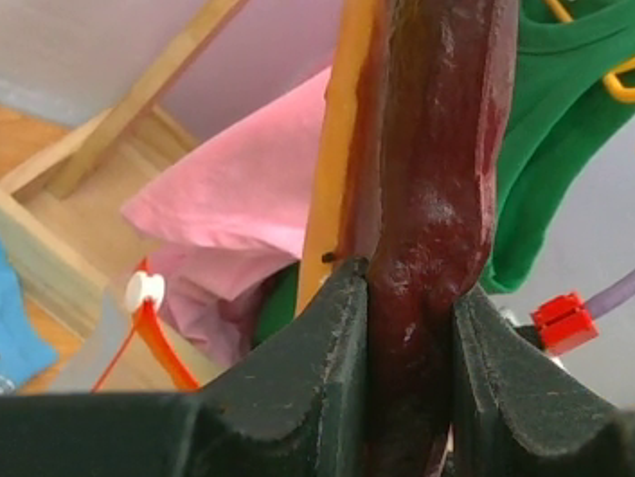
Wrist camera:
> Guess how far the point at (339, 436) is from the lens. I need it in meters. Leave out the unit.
0.081
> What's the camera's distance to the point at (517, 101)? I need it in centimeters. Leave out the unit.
40.3
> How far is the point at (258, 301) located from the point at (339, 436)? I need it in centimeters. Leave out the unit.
54.9
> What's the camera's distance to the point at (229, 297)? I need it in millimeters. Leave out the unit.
506
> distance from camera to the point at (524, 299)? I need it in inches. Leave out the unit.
32.7
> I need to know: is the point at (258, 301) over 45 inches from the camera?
No
